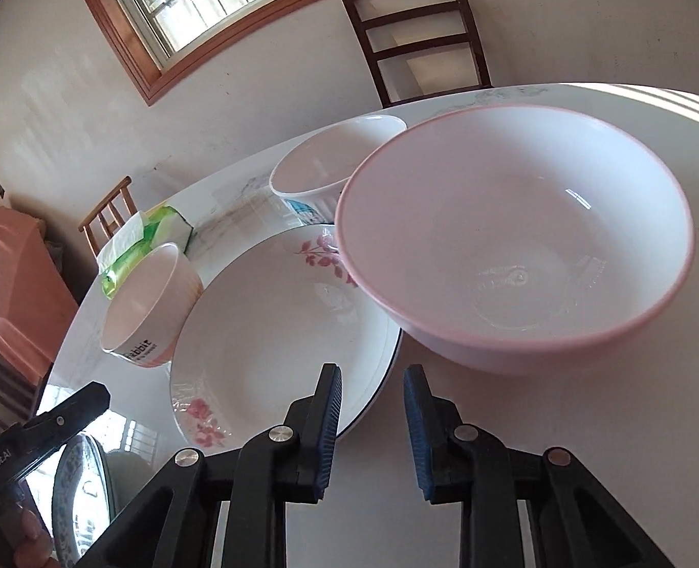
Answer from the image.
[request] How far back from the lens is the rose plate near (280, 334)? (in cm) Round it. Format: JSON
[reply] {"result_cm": 21}
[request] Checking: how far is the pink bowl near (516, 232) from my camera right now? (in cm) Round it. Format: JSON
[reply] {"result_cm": 15}
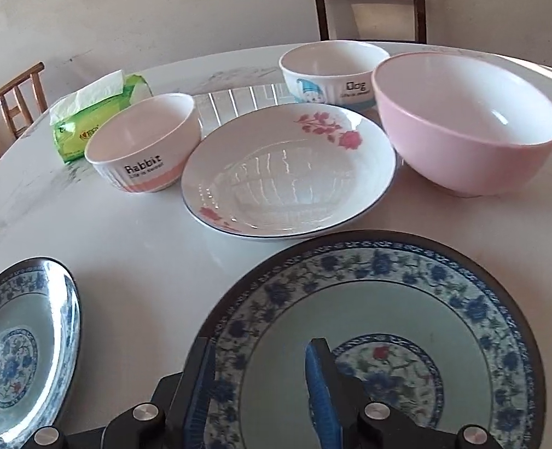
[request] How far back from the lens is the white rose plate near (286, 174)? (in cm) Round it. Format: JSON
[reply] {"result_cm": 29}
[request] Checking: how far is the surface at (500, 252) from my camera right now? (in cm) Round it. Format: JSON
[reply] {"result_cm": 20}
